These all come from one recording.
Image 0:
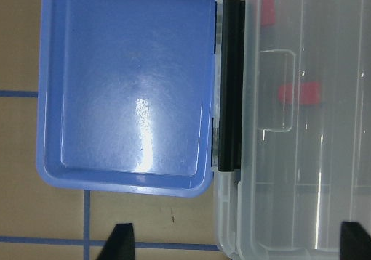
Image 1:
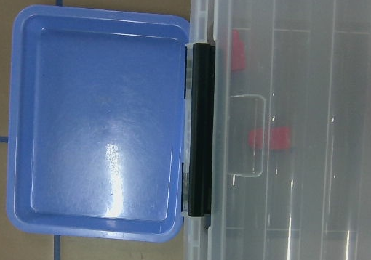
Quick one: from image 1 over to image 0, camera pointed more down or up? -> Down
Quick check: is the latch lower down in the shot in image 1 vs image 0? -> Yes
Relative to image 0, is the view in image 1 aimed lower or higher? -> Higher
